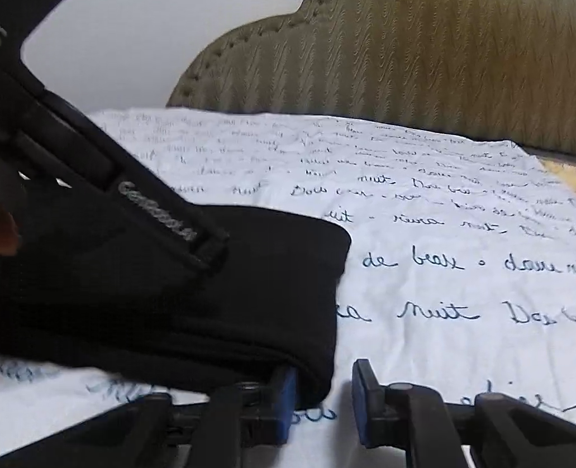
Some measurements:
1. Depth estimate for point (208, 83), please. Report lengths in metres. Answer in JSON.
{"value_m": 1.198}
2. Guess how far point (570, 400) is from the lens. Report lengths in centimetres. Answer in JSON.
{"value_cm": 15.2}
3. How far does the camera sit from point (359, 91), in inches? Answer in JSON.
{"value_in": 47.7}
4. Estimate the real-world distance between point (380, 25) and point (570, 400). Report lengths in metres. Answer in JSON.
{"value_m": 1.227}
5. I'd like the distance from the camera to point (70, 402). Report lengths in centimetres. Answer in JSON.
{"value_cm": 12.4}
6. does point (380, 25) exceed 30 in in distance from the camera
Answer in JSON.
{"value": true}
